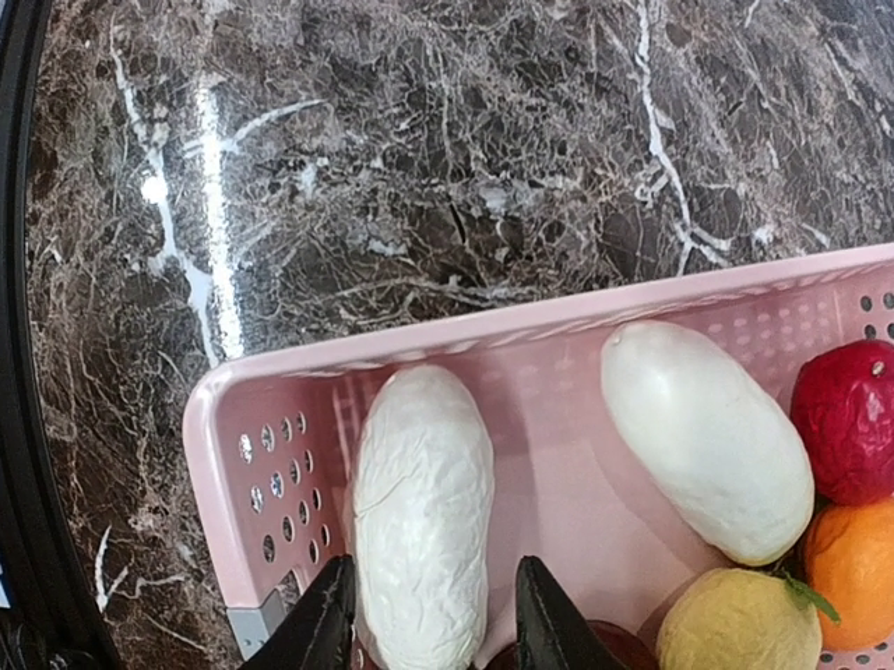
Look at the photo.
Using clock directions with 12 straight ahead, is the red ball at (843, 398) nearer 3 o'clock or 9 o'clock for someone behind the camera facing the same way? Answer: 3 o'clock
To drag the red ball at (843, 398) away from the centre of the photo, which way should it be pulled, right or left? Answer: right
